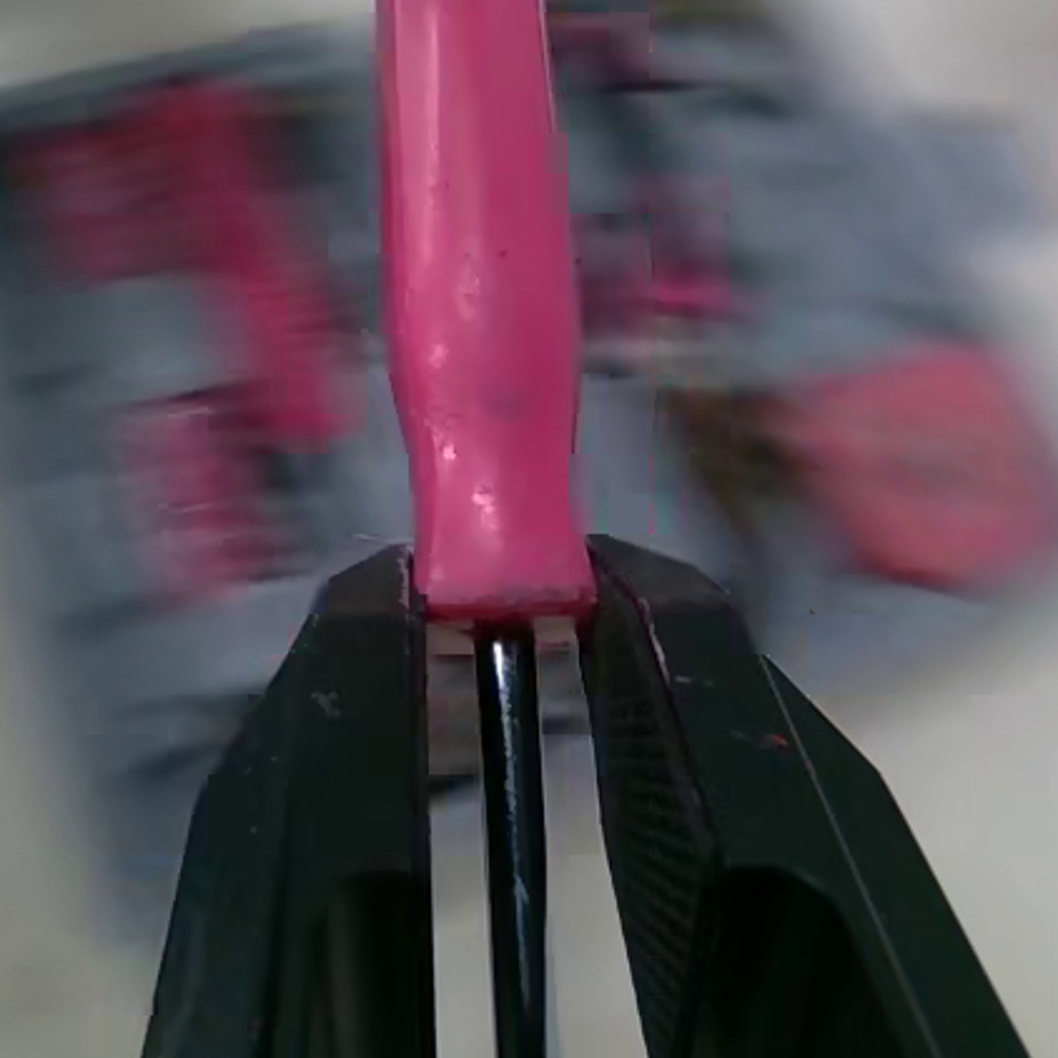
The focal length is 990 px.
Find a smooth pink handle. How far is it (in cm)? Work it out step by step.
Position in the image: (485, 317)
Opposite edges: (386, 273), (573, 262)
Span in the image = √((573 − 386)² + (273 − 262)²) = 187 px
True span ≈ 1.9 cm
Depth = focal length × true span ÷ span in the image = 990 × 1.9 ÷ 187 = 10.1 cm
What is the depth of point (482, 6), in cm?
10.3
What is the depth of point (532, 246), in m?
0.10
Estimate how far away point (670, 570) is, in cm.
8.6
